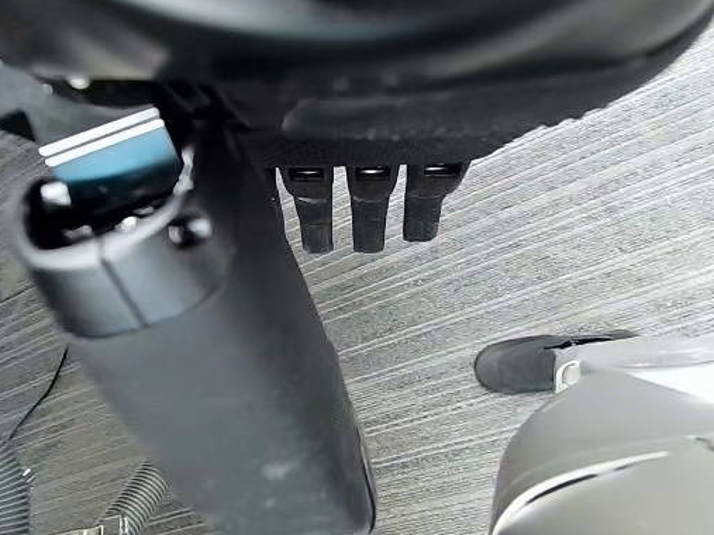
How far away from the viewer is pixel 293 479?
0.076 m

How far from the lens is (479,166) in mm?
646

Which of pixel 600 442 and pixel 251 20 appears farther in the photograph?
pixel 600 442

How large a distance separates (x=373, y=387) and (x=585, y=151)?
445mm

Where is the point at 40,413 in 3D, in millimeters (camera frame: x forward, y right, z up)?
(809, -626, -288)

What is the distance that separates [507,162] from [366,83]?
638 millimetres

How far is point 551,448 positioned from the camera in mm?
171

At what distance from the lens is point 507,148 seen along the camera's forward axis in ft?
2.096

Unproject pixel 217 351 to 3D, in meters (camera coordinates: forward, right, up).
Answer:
(0.057, -0.019, -0.012)

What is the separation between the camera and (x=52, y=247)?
0.050 m

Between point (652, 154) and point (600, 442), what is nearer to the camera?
point (600, 442)

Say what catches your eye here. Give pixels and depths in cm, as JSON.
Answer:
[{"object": "blue-and-white tag", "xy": [113, 151], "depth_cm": 5.4}]

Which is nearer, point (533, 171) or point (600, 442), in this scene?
point (600, 442)

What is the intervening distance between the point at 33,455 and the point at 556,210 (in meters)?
1.032

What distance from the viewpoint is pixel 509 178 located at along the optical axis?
2.072ft

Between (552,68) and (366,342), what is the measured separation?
2.031ft

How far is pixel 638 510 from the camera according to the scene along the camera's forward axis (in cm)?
11.7

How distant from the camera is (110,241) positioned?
1.86 inches
